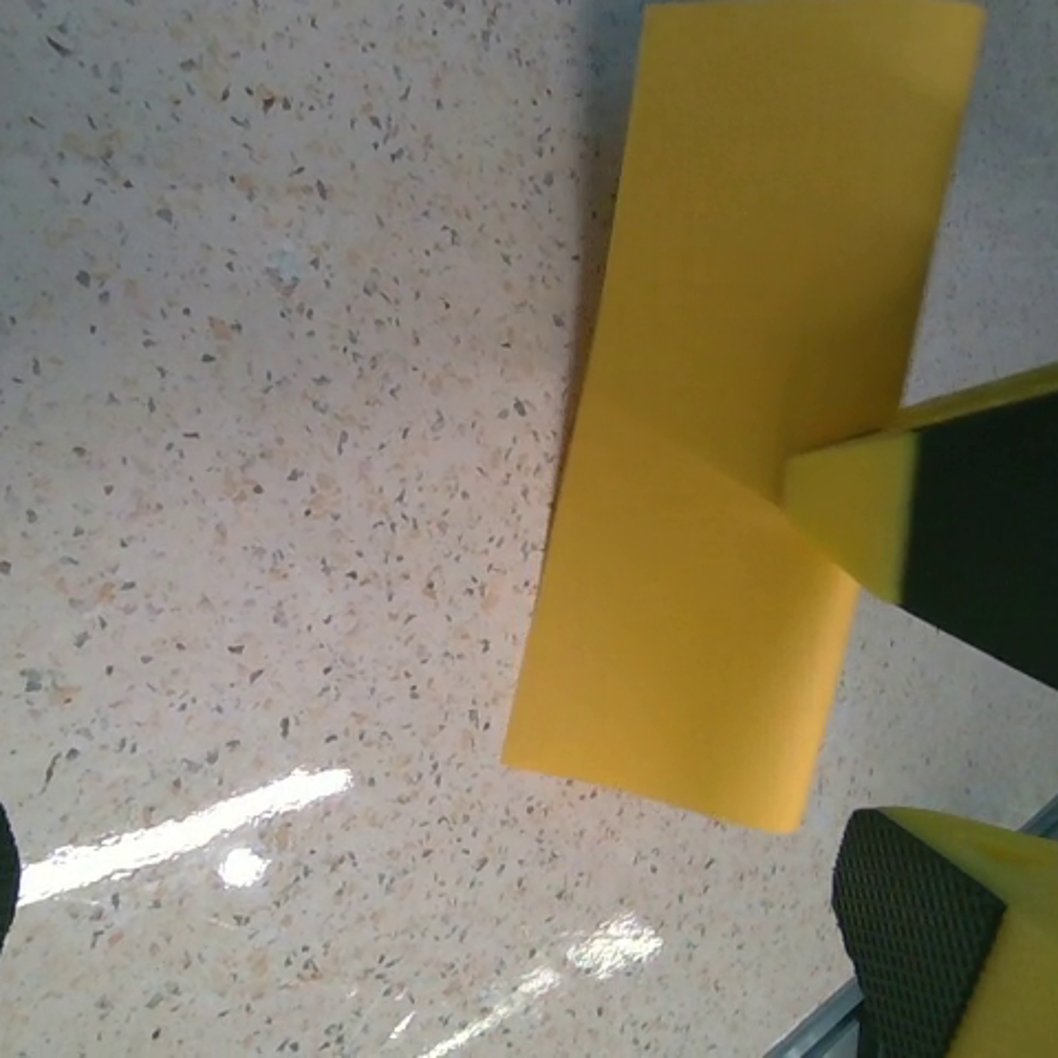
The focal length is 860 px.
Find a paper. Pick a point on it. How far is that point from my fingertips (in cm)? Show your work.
Where the fingertips would meet: pixel (423, 843), depth: about 9.3 cm
Paper: pixel (792, 133), depth: about 19.8 cm
Forward = object depth - fingertip depth = 19.8 - 9.3 = 10.5 cm
Right of the fingertips: about 8.7 cm
Down from the fingertips: about -12.6 cm
Straight-line distance = sqrt(forward^2 + right^2 + down^2) = sqrt(10.5^2 + 8.7^2 + (-12.6)^2) = 18.6 cm
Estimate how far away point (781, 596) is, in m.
0.211
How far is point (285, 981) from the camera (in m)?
0.190
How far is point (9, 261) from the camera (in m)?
0.141
